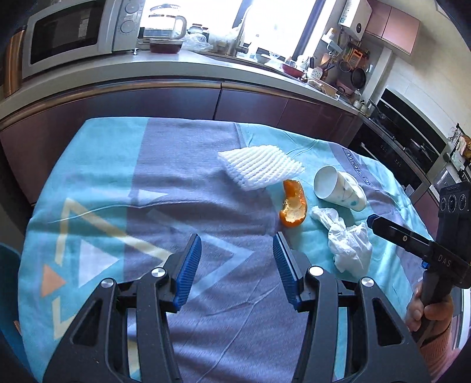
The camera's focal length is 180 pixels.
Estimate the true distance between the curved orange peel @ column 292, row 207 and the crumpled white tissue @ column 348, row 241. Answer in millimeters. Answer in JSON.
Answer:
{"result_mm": 82}
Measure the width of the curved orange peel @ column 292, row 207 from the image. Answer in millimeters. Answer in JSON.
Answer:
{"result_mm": 29}
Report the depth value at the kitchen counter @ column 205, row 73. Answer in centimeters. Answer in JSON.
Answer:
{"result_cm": 41.8}
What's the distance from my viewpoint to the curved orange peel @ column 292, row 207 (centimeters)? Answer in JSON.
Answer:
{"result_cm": 20.3}
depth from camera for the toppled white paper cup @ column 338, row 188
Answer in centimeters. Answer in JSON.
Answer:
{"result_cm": 22.9}
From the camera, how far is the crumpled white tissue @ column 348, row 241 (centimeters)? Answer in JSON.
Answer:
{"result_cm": 18.0}
